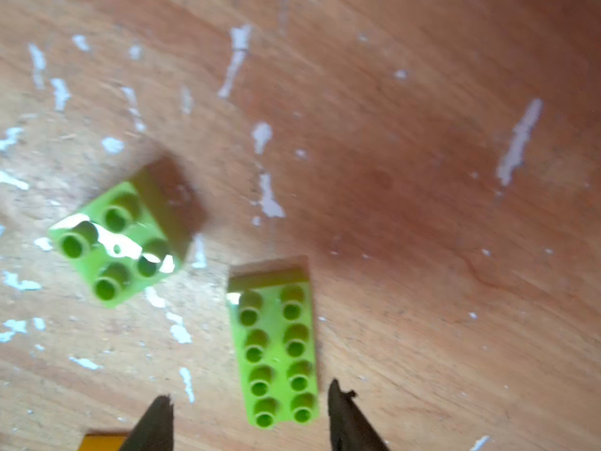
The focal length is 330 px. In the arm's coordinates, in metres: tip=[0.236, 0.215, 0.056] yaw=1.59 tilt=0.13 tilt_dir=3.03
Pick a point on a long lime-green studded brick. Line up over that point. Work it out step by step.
Long lime-green studded brick: at (275, 351)
Spot straight below the gripper: (253, 340)
Offset right in the image ≈ 0.009 m
Offset up in the image ≈ -0.007 m
Image right, in the arm's axes = (cos(yaw), sin(yaw)) = (cos(1.59), sin(1.59)) = (-0.019, 1.000)
Image up, in the arm's axes = (-sin(yaw), cos(yaw)) = (-1.000, -0.019)
Move = offset right · image right + offset up · image up = 0.009 · (-0.019, 1.000) + (-0.007) · (-1.000, -0.019) = (0.007, 0.009) m
New position = tip + move = (0.236, 0.215) + (0.007, 0.009) = (0.243, 0.224) m
Length of the move = √(0.007² + 0.009²) = 0.011 m
Lined up before the move (within 0.02 m)? 0.011 < 0.02, so yes
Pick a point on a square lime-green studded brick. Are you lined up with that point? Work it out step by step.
Square lime-green studded brick: at (119, 240)
Spot straight below the gripper: (253, 340)
Offset right in the image ≈ -0.043 m
Offset up in the image ≈ 0.042 m
Image right, in the arm's axes = (cos(yaw), sin(yaw)) = (cos(1.59), sin(1.59)) = (-0.019, 1.000)
Image up, in the arm's axes = (-sin(yaw), cos(yaw)) = (-1.000, -0.019)
Move = offset right · image right + offset up · image up = -0.043 · (-0.019, 1.000) + 0.042 · (-1.000, -0.019) = (-0.041, -0.044) m
New position = tip + move = (0.236, 0.215) + (-0.041, -0.044) = (0.195, 0.171) m
Length of the move = √((-0.041)² + (-0.044)²) = 0.060 m
Lined up (within 0.02 m)? 0.060 ≥ 0.02, so no
